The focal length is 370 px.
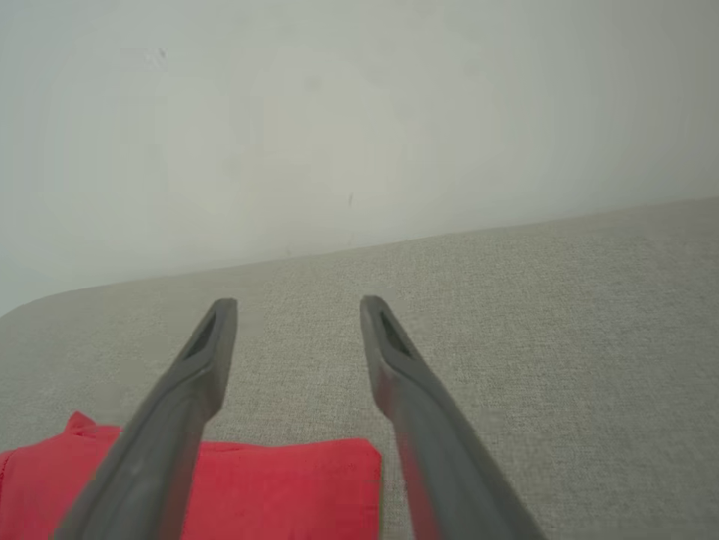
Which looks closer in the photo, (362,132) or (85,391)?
(85,391)

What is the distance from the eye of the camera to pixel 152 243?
0.608 m

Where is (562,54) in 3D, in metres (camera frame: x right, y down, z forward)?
(0.206, -0.219, 0.412)

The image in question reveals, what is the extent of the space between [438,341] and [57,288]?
2.726 feet

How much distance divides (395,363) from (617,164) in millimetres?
490

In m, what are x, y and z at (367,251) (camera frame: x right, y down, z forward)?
(0.007, -0.020, 0.397)

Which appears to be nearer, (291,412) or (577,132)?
(291,412)

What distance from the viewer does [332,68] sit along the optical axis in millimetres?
443

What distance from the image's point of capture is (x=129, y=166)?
1.765 feet

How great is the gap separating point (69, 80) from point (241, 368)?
0.521 metres

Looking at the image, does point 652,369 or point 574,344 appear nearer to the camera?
point 652,369

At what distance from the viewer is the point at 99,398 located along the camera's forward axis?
10.43 inches

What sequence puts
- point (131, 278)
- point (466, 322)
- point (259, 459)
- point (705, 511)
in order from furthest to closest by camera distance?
point (131, 278) > point (466, 322) > point (259, 459) > point (705, 511)

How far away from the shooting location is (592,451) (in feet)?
0.564

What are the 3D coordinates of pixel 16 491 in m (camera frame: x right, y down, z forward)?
(-0.187, 0.121, 0.165)

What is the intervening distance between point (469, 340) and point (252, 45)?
417 millimetres

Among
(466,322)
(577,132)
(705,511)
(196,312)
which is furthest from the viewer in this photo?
(577,132)

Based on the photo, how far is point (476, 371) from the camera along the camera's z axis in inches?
8.65

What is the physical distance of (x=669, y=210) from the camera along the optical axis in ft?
1.113

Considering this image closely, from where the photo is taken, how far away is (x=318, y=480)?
0.577ft

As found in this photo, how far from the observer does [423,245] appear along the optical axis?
1.241 feet

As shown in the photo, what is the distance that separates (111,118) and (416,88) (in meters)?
0.425

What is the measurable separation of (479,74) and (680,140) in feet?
0.748
